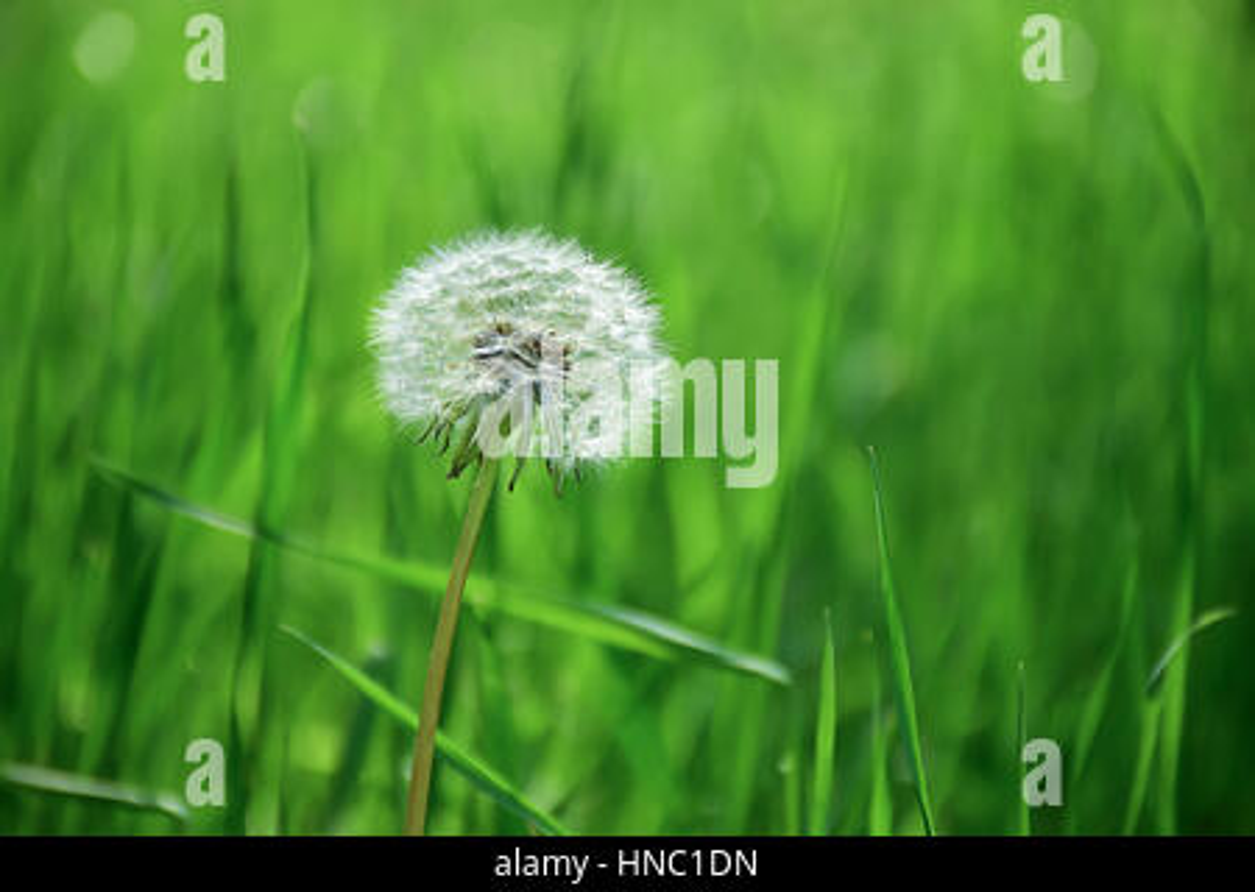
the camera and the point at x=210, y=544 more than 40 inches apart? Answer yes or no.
no
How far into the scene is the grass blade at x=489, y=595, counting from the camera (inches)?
I'd say 12.6 inches.
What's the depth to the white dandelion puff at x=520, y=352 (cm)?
Approximately 26.2 centimeters.
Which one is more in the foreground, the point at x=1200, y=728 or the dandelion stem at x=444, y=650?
The closer one is the dandelion stem at x=444, y=650.
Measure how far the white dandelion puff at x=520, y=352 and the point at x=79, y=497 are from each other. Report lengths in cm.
It comes to 15.7 centimeters.
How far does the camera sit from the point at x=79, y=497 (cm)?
It's 38.2 centimeters away.
